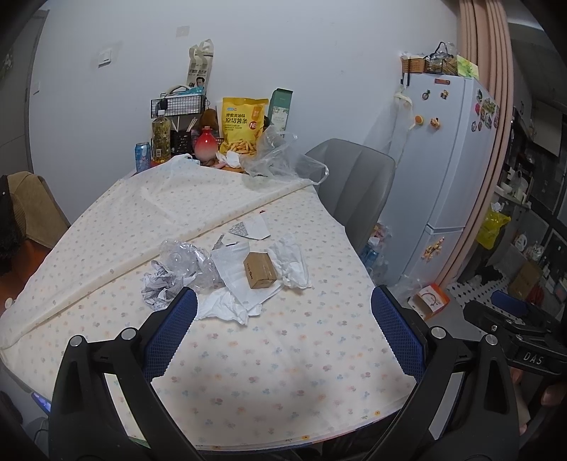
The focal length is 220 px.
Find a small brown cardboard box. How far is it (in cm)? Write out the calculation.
Position in the image: (260, 272)
Endpoints: (254, 252), (265, 287)
Apparent size = √((265 − 254)² + (287 − 252)²) = 37 px
Actual size ≈ 5.2 cm
Depth = focal length × actual size ÷ apparent size = 220 × 5.2 ÷ 37 = 30.9 cm
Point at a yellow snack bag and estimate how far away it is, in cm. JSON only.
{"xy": [243, 114], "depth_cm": 82.3}
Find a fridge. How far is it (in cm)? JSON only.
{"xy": [445, 157], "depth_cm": 83.8}
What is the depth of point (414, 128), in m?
1.002
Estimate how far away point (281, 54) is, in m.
0.871
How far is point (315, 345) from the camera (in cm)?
24.9
